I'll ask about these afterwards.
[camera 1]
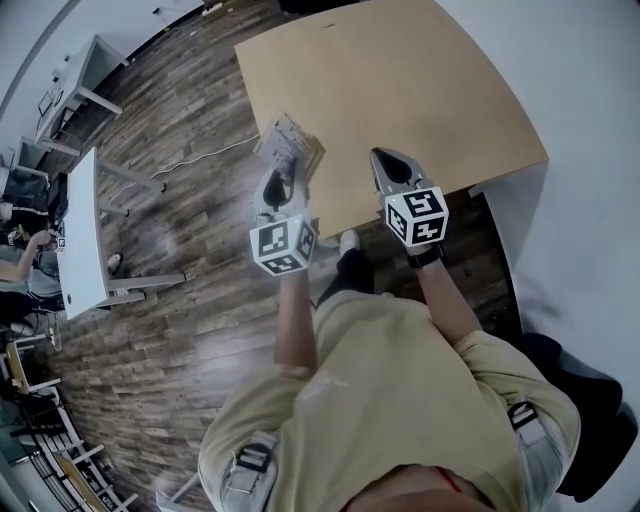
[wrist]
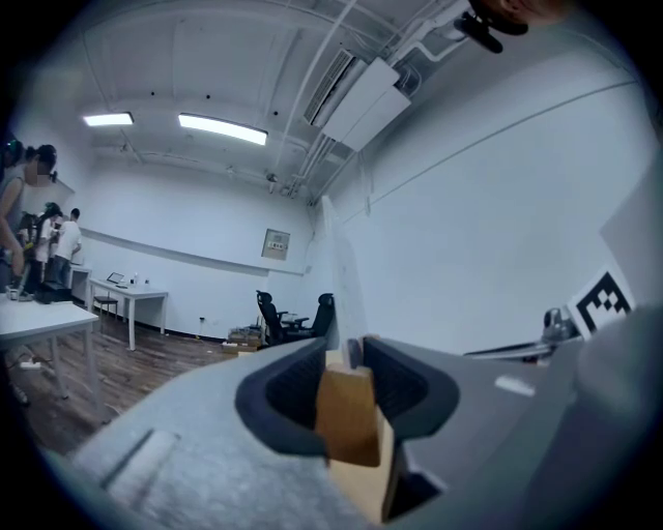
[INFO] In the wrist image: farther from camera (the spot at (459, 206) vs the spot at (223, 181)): spot at (223, 181)
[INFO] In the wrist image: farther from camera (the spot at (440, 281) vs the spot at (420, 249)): spot at (420, 249)
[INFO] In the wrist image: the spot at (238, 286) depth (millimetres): 2470
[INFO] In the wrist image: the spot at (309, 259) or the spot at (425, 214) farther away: spot at (309, 259)
